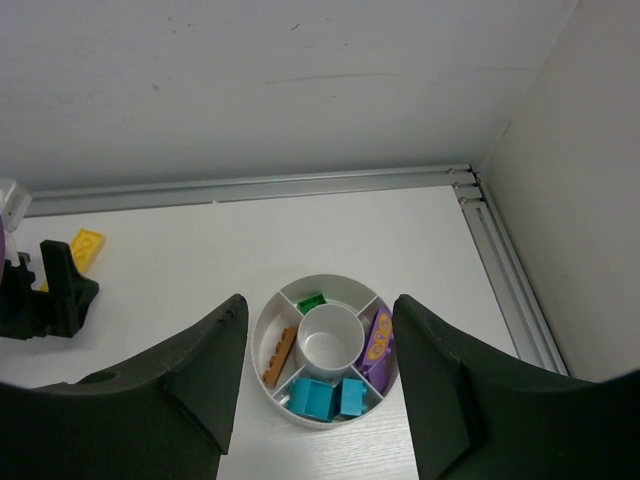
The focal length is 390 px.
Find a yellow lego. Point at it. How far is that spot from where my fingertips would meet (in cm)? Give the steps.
Where the fingertips would meet: at (319, 304), depth ≈ 14.9 cm
Yellow lego: at (87, 244), depth ≈ 49.2 cm
Forward = object depth − fingertip depth = 49.2 − 14.9 = 34.3 cm
Right of the fingertips ≈ -29.8 cm
Down from the fingertips ≈ -2.1 cm
Total distance = √(forward² + right² + down²) = √(34.3² + (-29.8)² + (-2.1)²) = 45.5 cm
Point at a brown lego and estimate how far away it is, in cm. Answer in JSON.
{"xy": [283, 349], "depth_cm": 40.6}
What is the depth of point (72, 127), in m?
0.49
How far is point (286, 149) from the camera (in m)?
0.58
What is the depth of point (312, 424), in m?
0.35
